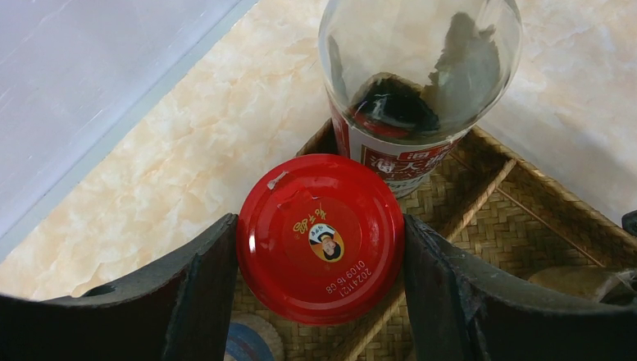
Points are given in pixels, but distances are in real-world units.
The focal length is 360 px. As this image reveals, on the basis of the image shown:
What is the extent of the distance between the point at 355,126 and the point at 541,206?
19.1 centimetres

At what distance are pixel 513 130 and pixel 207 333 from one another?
26.8 cm

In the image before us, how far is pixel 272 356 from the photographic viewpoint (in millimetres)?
231

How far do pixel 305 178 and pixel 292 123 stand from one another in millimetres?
164

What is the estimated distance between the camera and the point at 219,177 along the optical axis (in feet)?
0.954

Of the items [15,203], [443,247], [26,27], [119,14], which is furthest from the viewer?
[15,203]

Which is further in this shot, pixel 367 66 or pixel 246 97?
pixel 246 97

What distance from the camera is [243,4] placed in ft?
1.077

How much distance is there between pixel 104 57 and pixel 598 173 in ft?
1.288

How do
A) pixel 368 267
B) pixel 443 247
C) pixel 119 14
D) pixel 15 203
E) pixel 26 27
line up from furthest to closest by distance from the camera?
pixel 15 203, pixel 119 14, pixel 26 27, pixel 368 267, pixel 443 247

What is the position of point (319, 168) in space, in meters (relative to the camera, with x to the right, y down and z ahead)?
(0.000, -0.005, 0.139)

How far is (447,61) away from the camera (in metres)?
0.102

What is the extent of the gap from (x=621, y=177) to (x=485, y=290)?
26.7 centimetres

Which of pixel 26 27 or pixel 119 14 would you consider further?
pixel 119 14

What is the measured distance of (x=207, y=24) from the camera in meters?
0.329

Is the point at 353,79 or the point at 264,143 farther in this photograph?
the point at 264,143

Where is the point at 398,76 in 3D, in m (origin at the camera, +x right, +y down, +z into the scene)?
(0.024, -0.031, 0.106)

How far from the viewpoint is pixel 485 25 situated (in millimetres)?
97

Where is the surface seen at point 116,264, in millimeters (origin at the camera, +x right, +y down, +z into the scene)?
(-163, 67, 283)

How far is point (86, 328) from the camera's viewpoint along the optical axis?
4.8cm

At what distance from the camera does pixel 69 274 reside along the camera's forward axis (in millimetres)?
286

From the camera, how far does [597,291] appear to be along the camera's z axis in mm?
168

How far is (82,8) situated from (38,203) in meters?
0.171
